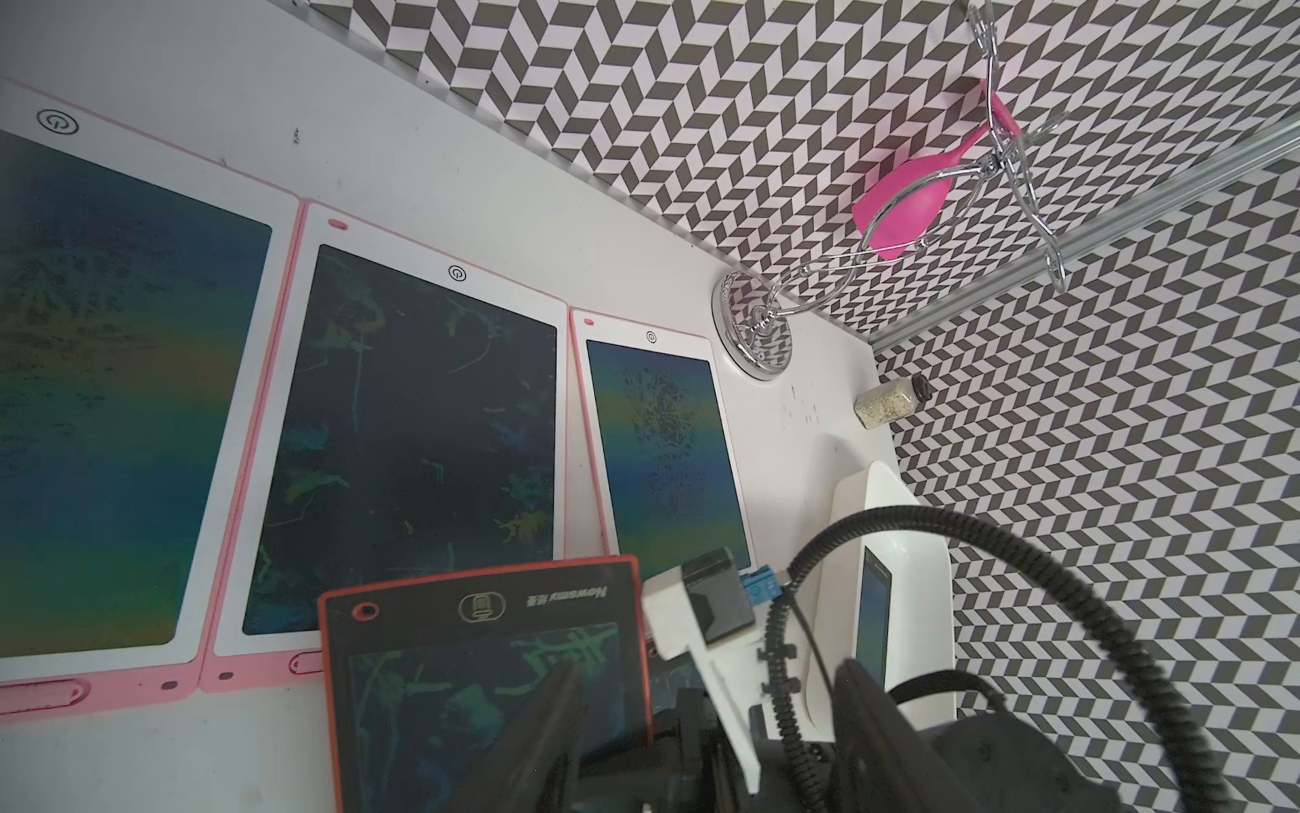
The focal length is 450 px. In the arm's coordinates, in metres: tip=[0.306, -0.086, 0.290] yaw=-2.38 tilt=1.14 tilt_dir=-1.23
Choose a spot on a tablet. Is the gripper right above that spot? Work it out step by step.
Tablet: pixel (652, 404)
Spot straight below the gripper: (439, 696)
Offset right in the image ~ 0.177 m
Offset up in the image ~ 0.257 m
Image right, in the arm's axes = (cos(yaw), sin(yaw)) = (cos(-2.38), sin(-2.38)) = (-0.724, -0.690)
Image up, in the arm's axes = (-sin(yaw), cos(yaw)) = (0.690, -0.724)
Move = offset right * image right + offset up * image up = 0.177 * (-0.724, -0.690) + 0.257 * (0.690, -0.724) = (0.049, -0.308) m
New position = tip + move = (0.306, -0.086) + (0.049, -0.308) = (0.355, -0.394) m
Distance to move = sqrt(0.049**2 + (-0.308)**2) = 0.312 m
Lined up (within 0.02 m)? 0.312 >= 0.02, so no
